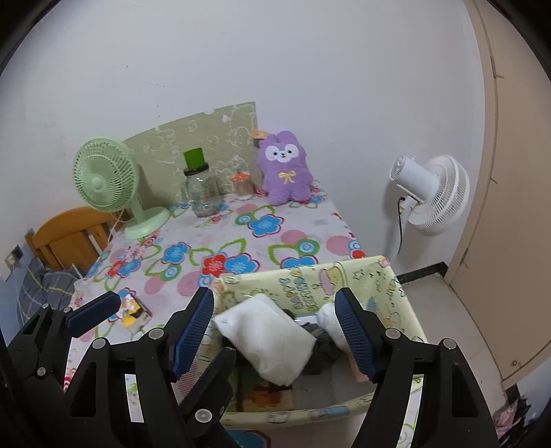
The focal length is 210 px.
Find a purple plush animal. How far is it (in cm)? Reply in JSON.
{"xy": [282, 158], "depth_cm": 53.9}
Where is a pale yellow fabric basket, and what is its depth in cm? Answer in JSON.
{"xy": [301, 289], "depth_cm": 23.6}
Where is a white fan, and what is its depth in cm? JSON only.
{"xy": [437, 189], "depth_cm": 50.2}
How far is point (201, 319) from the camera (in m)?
0.10
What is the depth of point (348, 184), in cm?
70.7
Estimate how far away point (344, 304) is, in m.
0.09
